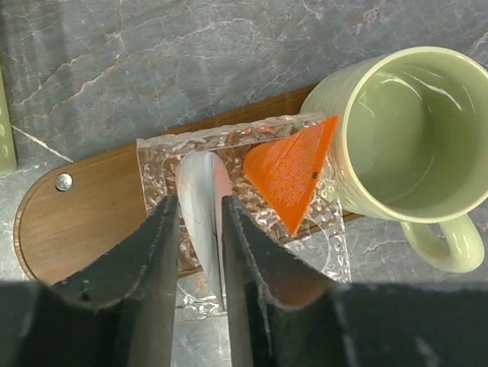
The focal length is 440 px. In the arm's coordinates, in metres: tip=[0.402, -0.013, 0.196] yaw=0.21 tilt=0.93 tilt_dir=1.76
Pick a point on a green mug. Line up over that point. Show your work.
Green mug: at (420, 147)
Spot straight below the gripper: (195, 185)
Offset right in the picture ≈ 0.156 m
Offset up in the picture ≈ 0.028 m
Picture right, in the arm's axes = (cos(yaw), sin(yaw)) = (cos(0.21), sin(0.21)) = (0.978, 0.208)
Picture up, in the arm's axes = (-sin(yaw), cos(yaw)) = (-0.208, 0.978)
Move = offset right · picture right + offset up · picture up = 0.156 · (0.978, 0.208) + 0.028 · (-0.208, 0.978) = (0.147, 0.060) m
Target = tip + move = (0.402, -0.013) + (0.147, 0.060) = (0.549, 0.047) m
Distance to move = √(0.147² + 0.060²) = 0.159 m
Lined up to begin with (within 0.02 m)? 0.159 ≥ 0.02, so no
